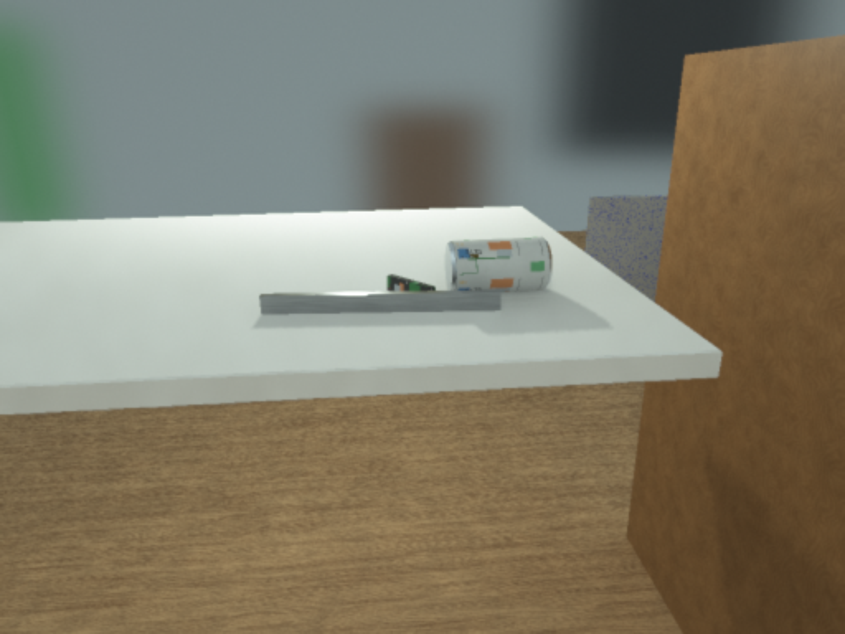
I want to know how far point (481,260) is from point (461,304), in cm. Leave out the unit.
6

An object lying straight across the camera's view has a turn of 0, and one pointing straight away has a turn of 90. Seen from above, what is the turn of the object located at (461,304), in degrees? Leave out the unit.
0

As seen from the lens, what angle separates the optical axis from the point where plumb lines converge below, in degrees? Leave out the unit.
70

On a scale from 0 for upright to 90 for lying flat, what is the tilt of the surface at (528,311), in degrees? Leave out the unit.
90

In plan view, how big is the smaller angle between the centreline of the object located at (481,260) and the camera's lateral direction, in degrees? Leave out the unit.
6

